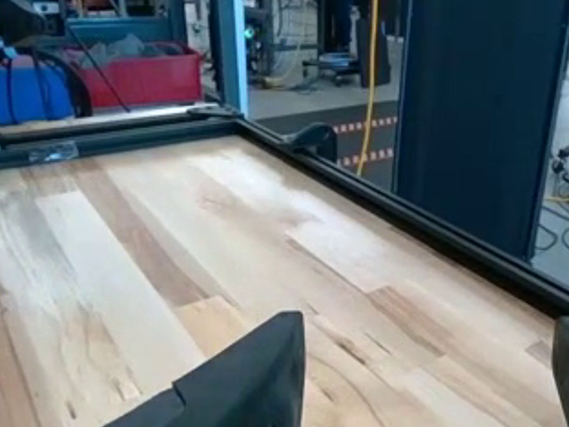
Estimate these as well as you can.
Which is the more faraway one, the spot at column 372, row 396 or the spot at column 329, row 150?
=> The spot at column 329, row 150.
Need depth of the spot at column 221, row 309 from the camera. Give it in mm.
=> Around 435 mm.
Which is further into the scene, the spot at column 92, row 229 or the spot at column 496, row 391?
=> The spot at column 92, row 229.
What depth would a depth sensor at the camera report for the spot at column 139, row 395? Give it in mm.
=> Around 354 mm.
